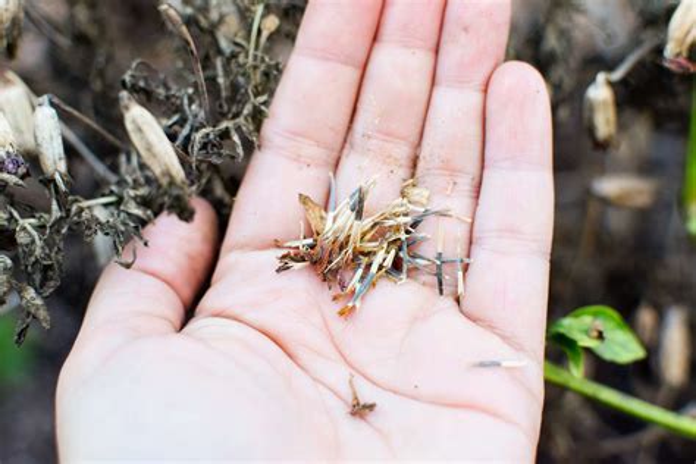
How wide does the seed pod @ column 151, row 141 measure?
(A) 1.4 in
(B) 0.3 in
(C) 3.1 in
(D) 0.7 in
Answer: B
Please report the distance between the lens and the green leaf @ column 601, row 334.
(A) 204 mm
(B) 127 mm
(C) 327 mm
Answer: C
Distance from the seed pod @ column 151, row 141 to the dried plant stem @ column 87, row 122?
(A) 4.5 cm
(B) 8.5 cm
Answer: A
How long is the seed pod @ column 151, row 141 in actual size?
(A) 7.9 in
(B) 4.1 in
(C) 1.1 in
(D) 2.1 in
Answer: C
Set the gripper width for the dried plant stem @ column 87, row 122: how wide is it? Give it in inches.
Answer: 0.1 in
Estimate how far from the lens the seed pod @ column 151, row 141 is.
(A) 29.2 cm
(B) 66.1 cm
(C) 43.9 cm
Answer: A
